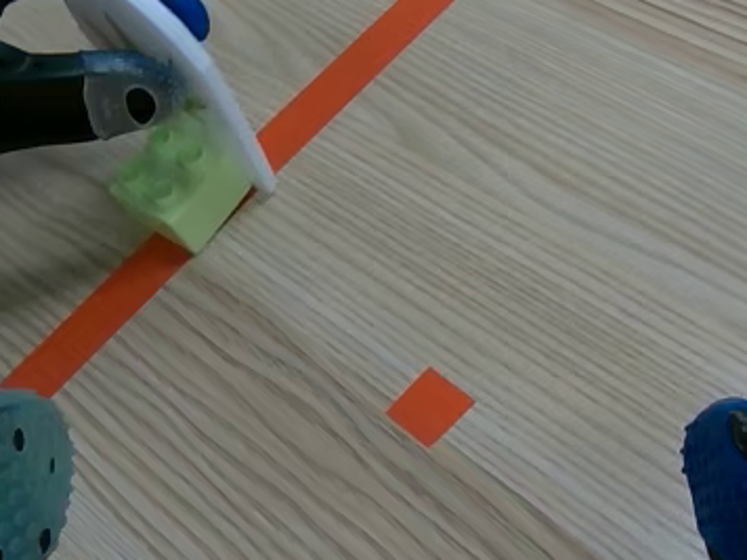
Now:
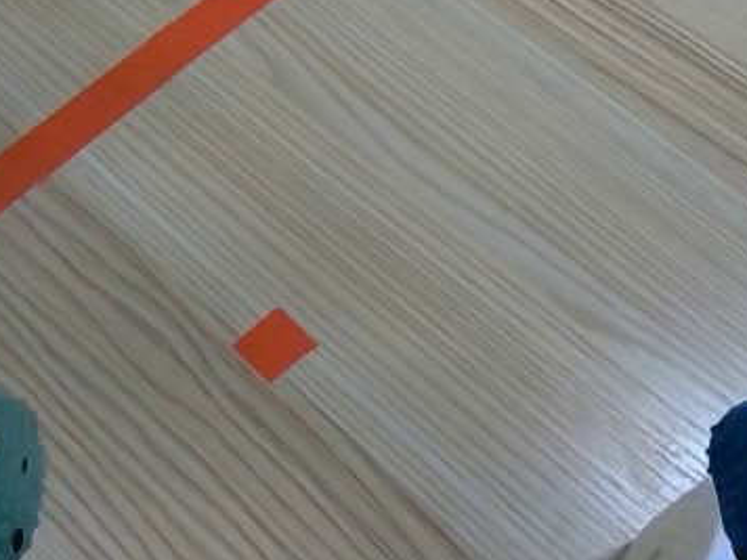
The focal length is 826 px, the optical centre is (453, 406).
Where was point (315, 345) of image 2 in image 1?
[473, 402]
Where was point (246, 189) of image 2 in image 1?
[384, 250]
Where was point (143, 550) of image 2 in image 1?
out of view
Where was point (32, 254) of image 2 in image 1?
[178, 340]
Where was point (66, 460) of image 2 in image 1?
[223, 544]
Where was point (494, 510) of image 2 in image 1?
out of view
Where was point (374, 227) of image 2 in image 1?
[522, 273]
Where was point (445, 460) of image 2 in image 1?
[631, 515]
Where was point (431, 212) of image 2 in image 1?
[581, 250]
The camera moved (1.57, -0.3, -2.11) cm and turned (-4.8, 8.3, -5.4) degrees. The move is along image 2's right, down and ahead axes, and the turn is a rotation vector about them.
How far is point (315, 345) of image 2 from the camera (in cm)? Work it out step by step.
Match in image 1: (473, 402)
Lens distortion: small
With the camera's turn undone = (473, 402) rotated by (4.8, -8.3, 5.4) degrees = (356, 329)
Parallax in x = 356 - 315 = 41 px
Pixels from centre = 356 - 453 = -97 px
Depth = (focal length · move right - pixels from centre · move ahead) / parallax = (826 · 1.57 - (-97) · (-2.11)) / 41 = (1296.82 - 204.67) / 41 = 1092.15 / 41 = 26.6 cm
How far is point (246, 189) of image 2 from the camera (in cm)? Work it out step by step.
Match in image 1: (384, 250)
Lens distortion: small
With the camera's turn undone = (384, 250) rotated by (4.8, -8.3, 5.4) degrees = (278, 161)
Parallax in x = 278 - 246 = 32 px
Pixels from centre = 278 - 453 = -175 px
Depth = (focal length · move right - pixels from centre · move ahead) / parallax = (826 · 1.57 - (-175) · (-2.11)) / 32 = (1296.82 - 369.25) / 32 = 927.57 / 32 = 29.0 cm
